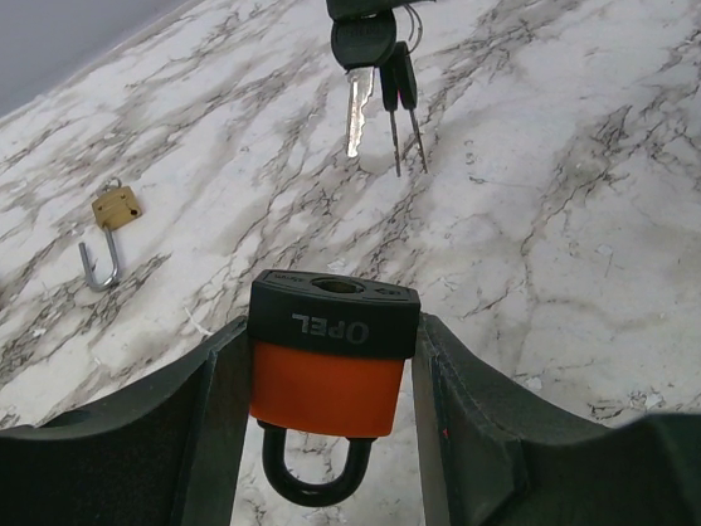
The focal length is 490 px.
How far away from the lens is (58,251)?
35.4cm

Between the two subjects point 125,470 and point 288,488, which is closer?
point 125,470

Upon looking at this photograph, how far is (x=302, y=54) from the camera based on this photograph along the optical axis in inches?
17.60

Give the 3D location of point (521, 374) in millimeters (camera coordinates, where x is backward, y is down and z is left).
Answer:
(-218, 50, -76)

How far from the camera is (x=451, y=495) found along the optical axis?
3.28 inches

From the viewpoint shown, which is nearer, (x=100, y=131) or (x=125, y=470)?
(x=125, y=470)

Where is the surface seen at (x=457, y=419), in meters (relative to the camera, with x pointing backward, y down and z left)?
(-0.079, 0.025, -0.017)

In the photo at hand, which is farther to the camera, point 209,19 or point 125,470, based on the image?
point 209,19

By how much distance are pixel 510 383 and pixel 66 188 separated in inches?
16.36

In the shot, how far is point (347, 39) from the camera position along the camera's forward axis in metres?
0.17

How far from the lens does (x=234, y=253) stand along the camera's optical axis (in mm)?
309

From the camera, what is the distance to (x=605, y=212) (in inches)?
10.26

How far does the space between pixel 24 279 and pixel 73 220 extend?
0.182 feet

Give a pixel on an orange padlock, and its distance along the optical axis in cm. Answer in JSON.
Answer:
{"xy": [331, 373], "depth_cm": 13.2}

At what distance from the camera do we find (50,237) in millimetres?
366

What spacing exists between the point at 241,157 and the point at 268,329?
26.5cm

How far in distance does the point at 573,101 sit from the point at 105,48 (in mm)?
521

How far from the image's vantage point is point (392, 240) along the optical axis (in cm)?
28.4
